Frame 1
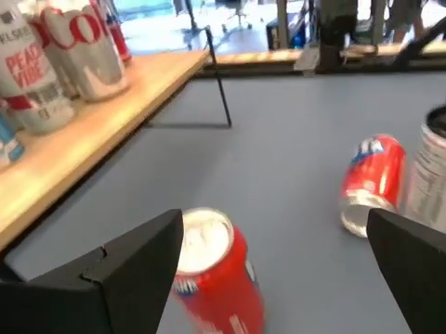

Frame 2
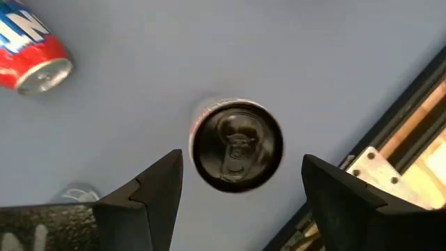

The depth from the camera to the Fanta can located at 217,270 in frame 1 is 7 inches.
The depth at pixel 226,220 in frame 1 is 8 inches.
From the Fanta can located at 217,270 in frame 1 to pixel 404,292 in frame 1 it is 5 inches.
